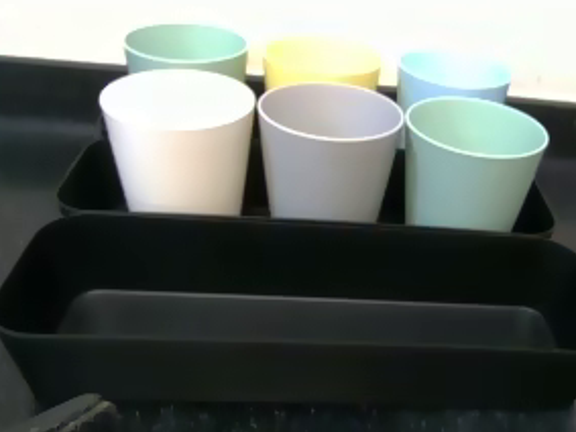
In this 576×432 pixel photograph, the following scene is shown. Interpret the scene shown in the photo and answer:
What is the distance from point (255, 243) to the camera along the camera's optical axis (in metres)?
0.332

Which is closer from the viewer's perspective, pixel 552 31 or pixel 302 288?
pixel 302 288

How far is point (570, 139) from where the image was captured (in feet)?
1.551

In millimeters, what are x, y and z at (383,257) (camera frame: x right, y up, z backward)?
(49, -21, -330)

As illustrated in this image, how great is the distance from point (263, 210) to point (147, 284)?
82 millimetres

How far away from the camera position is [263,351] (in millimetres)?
264

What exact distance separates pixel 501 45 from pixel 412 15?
69 mm

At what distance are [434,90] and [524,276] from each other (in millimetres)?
128

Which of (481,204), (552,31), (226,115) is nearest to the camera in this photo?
(481,204)

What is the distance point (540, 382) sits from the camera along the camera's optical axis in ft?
0.879

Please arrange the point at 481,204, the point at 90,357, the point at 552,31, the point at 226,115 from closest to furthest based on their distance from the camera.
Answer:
the point at 90,357 < the point at 481,204 < the point at 226,115 < the point at 552,31

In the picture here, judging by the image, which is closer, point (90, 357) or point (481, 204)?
point (90, 357)

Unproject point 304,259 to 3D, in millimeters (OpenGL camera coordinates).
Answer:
(10, -22, -335)

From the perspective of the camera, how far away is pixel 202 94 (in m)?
0.373

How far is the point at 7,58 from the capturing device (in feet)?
1.594

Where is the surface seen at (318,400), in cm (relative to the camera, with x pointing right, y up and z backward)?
(1.4, -7.9, -28.2)

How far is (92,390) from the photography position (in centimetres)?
28.4

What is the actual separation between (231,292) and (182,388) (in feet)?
0.246

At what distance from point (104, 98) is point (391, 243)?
159 millimetres

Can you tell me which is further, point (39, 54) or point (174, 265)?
point (39, 54)

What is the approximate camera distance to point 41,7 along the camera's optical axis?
47.6 cm

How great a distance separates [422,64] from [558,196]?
13.5cm

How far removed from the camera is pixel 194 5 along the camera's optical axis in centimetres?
46.7
